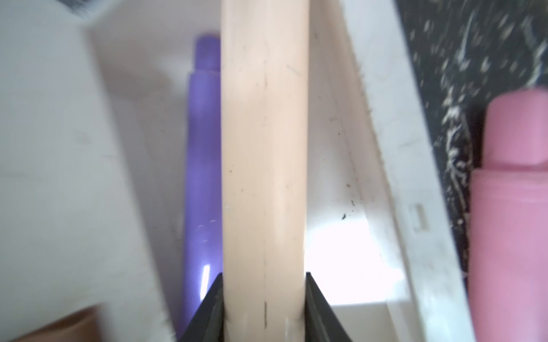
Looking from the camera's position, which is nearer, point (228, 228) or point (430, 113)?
point (228, 228)

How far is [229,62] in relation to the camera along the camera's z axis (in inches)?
2.67

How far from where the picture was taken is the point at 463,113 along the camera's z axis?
11.7 centimetres

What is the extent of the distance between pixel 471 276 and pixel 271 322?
13.2cm

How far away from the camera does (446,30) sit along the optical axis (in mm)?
115

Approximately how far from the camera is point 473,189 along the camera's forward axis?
0.108 meters

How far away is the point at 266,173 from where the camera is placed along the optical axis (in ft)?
0.215

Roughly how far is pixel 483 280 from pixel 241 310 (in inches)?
5.45

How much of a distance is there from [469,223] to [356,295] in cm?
8.6

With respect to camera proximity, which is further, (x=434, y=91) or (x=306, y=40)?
(x=434, y=91)

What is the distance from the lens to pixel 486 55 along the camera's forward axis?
11.1 cm

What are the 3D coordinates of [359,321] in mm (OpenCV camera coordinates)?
(73, 107, 148)

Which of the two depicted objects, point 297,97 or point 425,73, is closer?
point 297,97

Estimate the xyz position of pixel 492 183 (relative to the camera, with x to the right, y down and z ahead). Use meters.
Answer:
(0.117, 0.005, 0.098)

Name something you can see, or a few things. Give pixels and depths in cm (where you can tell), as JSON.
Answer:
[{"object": "purple microphone", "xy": [203, 177]}, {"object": "drawer wall", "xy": [385, 148]}, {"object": "beige microphone", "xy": [264, 148], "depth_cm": 6.5}]

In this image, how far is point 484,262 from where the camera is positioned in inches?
4.13

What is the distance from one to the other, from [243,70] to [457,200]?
0.150m

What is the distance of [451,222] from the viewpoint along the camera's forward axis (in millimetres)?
124
